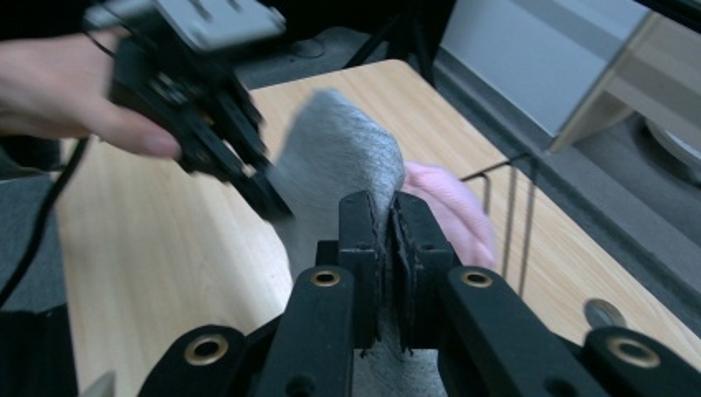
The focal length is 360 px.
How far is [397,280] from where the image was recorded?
8.7 centimetres

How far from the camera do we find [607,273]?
1.494ft

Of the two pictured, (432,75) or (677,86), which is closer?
(677,86)

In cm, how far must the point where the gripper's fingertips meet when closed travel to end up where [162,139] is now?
14.4

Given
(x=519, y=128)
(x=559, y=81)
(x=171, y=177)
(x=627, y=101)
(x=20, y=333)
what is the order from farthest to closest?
(x=519, y=128), (x=559, y=81), (x=627, y=101), (x=171, y=177), (x=20, y=333)

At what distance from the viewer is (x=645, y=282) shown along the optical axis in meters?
1.140

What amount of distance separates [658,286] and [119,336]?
1.448m

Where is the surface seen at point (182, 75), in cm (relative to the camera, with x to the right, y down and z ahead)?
(-9.6, -7.1, 20.6)

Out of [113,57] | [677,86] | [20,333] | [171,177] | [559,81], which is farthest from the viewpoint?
[559,81]

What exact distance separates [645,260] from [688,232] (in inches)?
10.31

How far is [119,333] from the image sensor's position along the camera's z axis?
34.7cm

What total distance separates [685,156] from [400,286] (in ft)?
6.250

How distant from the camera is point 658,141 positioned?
59.80 inches

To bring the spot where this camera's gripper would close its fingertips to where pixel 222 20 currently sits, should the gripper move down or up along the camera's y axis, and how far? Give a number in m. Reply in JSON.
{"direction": "up", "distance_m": 0.096}

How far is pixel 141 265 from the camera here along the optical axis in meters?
0.392

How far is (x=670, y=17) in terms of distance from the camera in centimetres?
78.3

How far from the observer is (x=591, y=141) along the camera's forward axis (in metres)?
1.553

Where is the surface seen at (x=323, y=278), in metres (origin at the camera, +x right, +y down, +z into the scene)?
(-0.005, 0.016, 0.071)

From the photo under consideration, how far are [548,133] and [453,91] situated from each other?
1.494ft

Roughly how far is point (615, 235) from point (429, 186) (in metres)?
1.341

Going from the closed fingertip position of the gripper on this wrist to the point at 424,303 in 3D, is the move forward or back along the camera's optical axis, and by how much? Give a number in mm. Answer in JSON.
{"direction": "back", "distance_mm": 35}

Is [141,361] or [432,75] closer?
[141,361]

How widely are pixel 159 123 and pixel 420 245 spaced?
177mm

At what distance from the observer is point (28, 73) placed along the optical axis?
0.198m

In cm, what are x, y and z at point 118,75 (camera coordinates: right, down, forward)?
(-11.8, -6.3, 18.2)

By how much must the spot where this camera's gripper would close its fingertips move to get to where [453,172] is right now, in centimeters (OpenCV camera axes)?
(14.6, -4.4, 42.4)

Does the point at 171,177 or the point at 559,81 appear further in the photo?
the point at 559,81
